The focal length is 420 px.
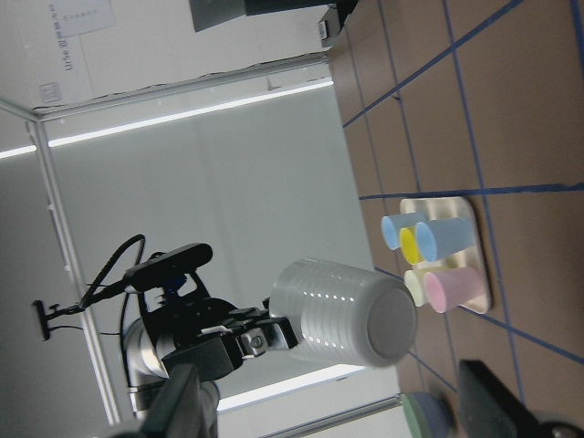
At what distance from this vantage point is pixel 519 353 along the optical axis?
28.22 inches

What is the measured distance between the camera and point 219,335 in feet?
1.057

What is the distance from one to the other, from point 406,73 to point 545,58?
1.232ft

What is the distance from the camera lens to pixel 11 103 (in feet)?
3.764

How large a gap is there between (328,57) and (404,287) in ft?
3.755

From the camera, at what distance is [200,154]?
214.2 centimetres

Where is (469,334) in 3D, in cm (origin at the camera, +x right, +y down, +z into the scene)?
(36.3, 23.9, 87.6)

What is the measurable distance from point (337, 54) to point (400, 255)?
620 mm

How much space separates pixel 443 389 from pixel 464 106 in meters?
0.750

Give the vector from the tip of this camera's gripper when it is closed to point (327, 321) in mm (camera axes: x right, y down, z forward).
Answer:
(14, 23, 173)

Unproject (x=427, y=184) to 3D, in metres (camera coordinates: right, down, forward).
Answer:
(0.281, -0.072, 0.894)

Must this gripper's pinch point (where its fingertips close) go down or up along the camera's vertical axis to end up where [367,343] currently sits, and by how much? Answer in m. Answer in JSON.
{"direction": "down", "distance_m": 0.037}

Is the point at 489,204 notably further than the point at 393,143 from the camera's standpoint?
No

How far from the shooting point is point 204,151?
2.143 meters

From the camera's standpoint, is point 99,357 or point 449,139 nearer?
point 449,139

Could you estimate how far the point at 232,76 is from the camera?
136.3 cm

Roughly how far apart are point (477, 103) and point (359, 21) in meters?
0.496

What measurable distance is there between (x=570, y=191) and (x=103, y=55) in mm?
2385

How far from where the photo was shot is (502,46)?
573 millimetres

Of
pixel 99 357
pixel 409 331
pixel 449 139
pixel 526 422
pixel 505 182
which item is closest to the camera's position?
pixel 526 422

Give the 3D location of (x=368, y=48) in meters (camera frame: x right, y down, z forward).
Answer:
(0.178, -0.409, 1.020)

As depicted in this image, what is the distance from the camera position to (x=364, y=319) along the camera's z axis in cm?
32.2

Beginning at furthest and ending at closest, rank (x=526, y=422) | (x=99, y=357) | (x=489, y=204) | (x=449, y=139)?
(x=99, y=357) → (x=449, y=139) → (x=489, y=204) → (x=526, y=422)

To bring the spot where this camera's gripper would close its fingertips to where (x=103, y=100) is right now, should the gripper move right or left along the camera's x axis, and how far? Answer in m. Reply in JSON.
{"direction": "left", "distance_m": 0.603}

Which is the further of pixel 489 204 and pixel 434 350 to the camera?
pixel 434 350

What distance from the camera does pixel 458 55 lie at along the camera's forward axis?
2.213 ft

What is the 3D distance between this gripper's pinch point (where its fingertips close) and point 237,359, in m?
0.166
